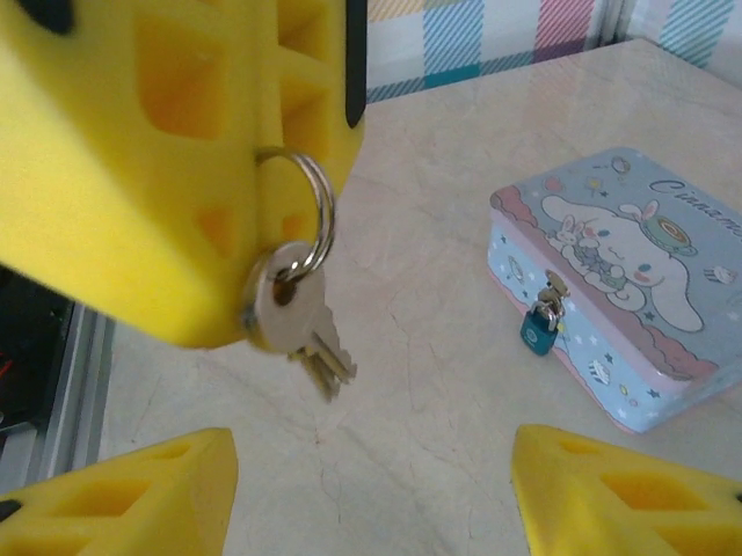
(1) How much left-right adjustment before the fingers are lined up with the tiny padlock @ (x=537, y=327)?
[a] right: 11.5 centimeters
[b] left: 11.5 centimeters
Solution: a
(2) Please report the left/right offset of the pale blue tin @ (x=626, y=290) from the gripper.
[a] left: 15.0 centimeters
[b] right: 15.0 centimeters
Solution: b
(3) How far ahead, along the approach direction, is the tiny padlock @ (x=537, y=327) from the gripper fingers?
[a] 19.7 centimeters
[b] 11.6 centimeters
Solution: a
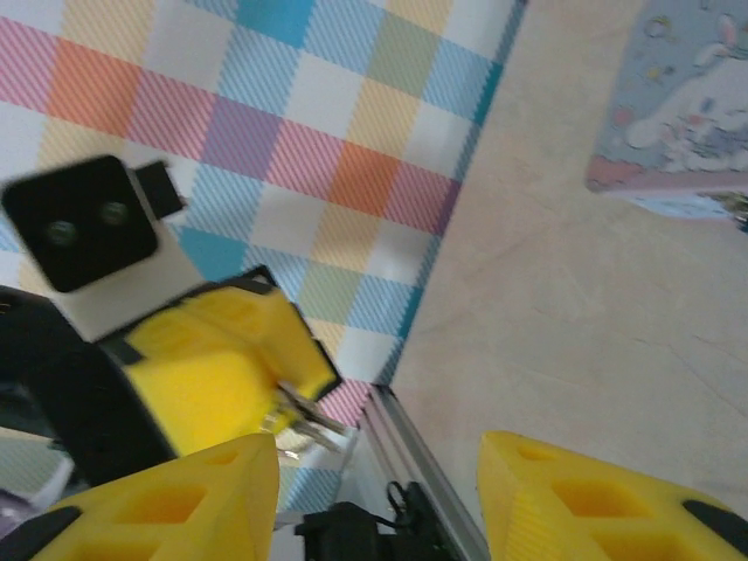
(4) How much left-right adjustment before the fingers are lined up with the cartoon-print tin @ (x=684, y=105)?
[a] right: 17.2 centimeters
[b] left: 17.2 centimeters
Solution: a
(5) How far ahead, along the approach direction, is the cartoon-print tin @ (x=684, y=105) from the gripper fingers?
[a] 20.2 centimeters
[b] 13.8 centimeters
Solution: a
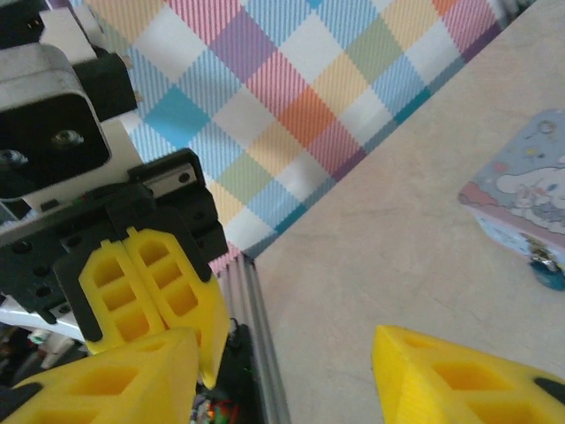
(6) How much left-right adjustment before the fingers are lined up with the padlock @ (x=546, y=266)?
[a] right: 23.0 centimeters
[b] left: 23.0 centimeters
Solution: a
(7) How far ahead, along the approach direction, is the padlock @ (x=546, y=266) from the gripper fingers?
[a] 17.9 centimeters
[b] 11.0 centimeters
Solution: a
